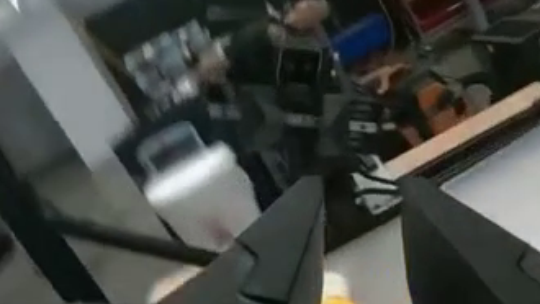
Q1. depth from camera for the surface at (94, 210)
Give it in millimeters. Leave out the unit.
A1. 4114

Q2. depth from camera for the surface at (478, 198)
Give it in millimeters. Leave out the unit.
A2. 666

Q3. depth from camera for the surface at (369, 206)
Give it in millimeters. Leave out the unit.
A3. 739

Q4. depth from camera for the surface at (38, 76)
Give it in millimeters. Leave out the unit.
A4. 3959

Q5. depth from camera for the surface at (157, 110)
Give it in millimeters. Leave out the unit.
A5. 3234

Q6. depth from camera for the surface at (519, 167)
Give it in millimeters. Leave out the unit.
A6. 680

